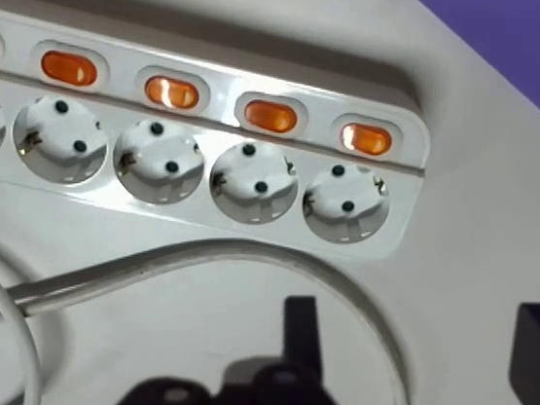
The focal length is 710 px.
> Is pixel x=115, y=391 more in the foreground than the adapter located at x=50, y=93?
no
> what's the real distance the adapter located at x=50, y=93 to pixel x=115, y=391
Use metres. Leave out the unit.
0.195
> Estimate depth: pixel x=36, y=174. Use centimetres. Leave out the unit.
31.5
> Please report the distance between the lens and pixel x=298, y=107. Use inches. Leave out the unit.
12.4
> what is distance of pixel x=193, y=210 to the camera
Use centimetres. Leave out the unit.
33.3
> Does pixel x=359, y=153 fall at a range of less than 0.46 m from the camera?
yes
